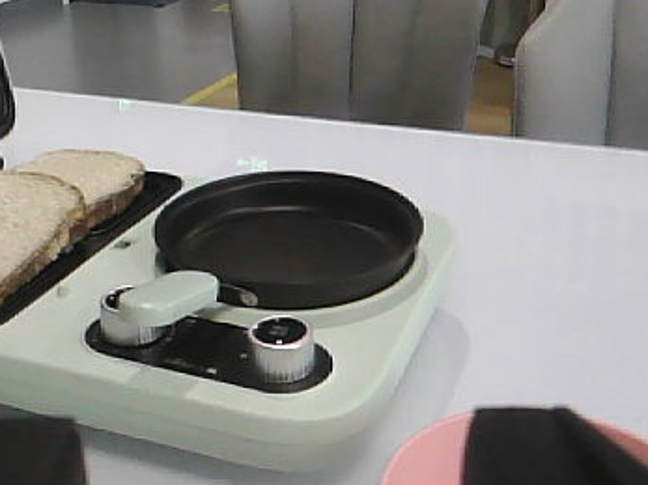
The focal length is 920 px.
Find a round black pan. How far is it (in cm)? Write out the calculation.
Location: (301, 239)
Edge pixels: (155, 240), (419, 240)
Size in pixels = 419 - 155 = 264 px
Actual size ≈ 15.7 cm
Distance from the camera = focal length · actual size / size in pixels = 920 · 15.7 / 264 = 54.7 cm
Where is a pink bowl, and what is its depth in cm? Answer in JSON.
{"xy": [421, 482], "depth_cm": 38.9}
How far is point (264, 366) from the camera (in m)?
0.436
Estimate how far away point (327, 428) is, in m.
0.415
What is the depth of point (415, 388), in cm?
52.7
